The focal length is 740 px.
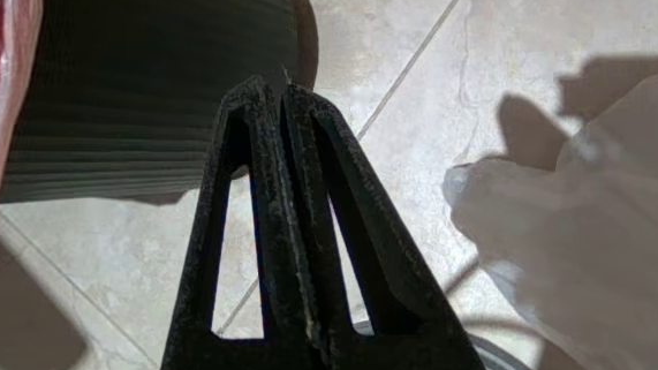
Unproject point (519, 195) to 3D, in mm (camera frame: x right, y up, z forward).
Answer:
(115, -5, 482)

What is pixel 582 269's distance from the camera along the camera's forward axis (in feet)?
1.468

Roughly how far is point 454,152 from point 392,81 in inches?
2.65

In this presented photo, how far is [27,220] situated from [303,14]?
30.7 centimetres

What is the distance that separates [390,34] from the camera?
1.791ft

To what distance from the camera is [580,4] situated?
514 mm

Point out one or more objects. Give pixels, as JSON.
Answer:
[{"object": "black ribbed bin", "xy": [141, 66]}]

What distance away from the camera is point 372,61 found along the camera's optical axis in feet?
1.803

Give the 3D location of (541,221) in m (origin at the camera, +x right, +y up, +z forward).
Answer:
(0.125, -0.021, 0.471)

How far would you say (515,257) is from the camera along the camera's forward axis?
0.466 m

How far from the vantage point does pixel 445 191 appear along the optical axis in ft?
1.739

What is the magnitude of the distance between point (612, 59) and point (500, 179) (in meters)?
0.111

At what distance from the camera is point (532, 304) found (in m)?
0.454

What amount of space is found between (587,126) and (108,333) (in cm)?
40.2

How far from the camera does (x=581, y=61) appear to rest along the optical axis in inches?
20.31
